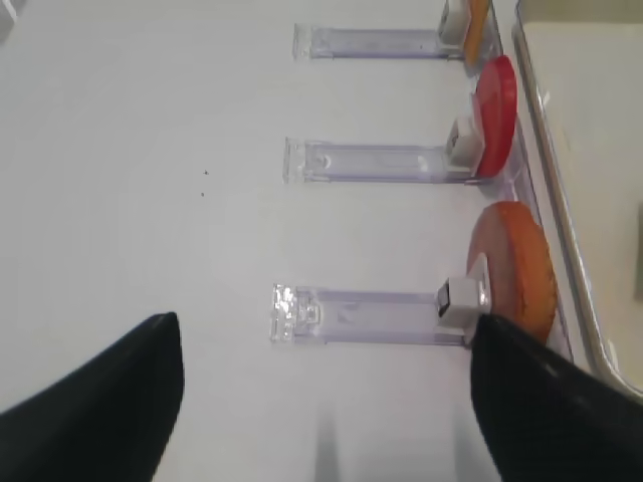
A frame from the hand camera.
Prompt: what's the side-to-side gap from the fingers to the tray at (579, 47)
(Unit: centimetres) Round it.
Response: Approximately 24 cm to the right.

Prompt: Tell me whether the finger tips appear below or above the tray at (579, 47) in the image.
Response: The finger tips appear below the tray at (579, 47) in the image.

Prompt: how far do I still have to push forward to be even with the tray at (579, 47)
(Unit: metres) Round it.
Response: 0.37 m forward.

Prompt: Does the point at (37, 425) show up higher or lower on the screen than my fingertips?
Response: The point at (37, 425) is lower in the picture.

